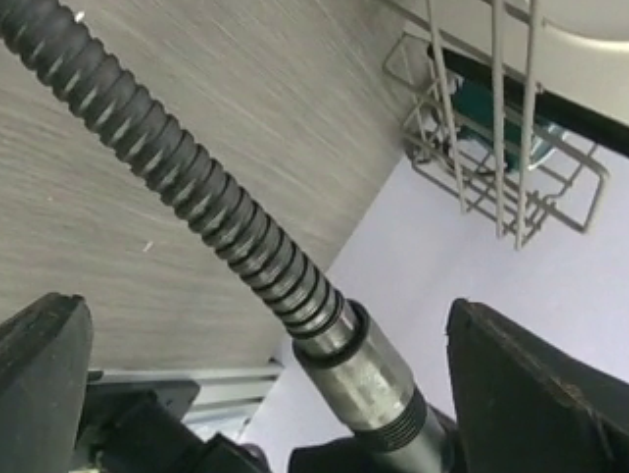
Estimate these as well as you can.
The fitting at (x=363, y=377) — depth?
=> 17.0 centimetres
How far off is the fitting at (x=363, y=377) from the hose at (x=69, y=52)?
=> 9.3 centimetres
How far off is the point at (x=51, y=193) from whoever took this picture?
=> 37.6 centimetres
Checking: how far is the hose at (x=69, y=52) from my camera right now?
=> 12.0 centimetres
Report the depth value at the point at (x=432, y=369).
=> 80.2 centimetres
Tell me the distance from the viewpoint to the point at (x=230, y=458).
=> 52.3 centimetres
